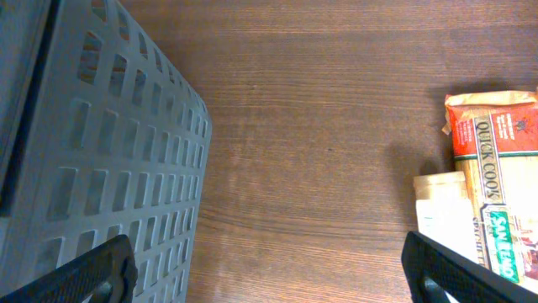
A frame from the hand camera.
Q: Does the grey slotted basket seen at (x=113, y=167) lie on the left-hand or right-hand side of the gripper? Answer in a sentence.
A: To line up with the grey slotted basket seen at (x=113, y=167), the gripper must shift left.
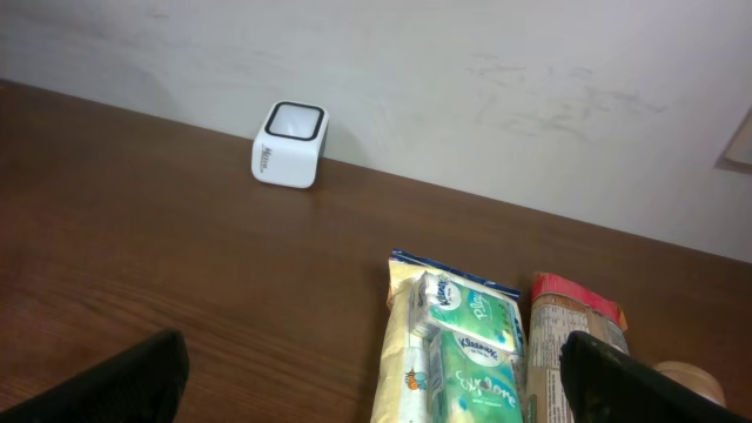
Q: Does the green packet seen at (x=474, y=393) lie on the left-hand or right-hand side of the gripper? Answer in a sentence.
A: To line up with the green packet seen at (x=474, y=393), the gripper must shift right.
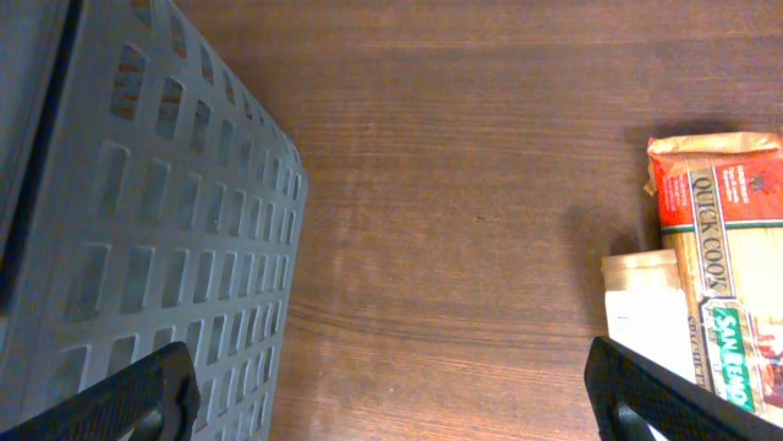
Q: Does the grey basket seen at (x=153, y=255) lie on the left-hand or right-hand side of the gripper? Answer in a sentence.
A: To line up with the grey basket seen at (x=153, y=255), the gripper must shift left.
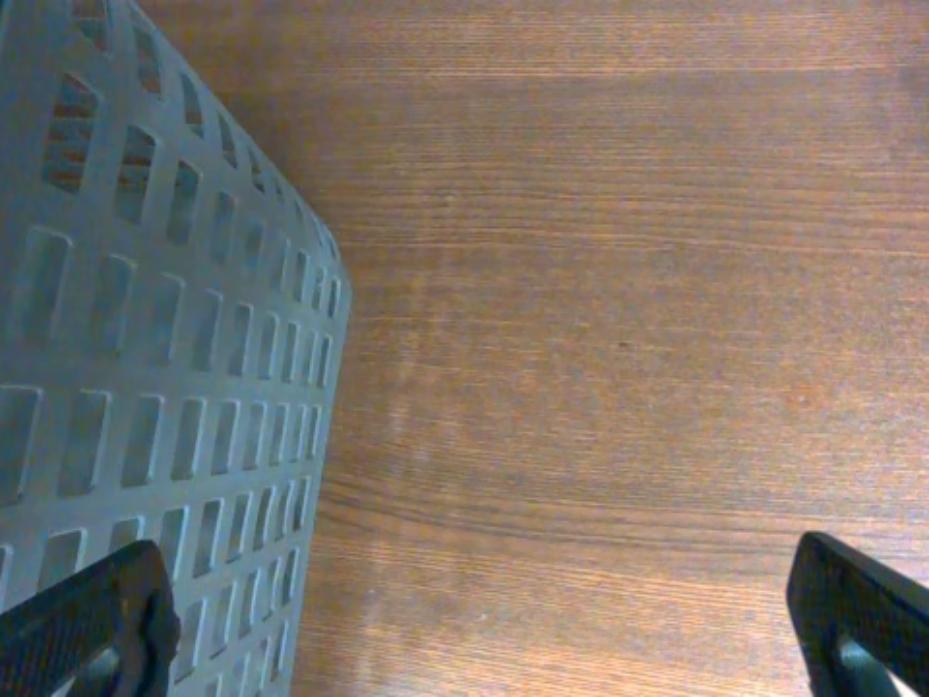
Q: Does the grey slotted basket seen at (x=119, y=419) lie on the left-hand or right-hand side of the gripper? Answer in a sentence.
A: To line up with the grey slotted basket seen at (x=119, y=419), the gripper must shift left.
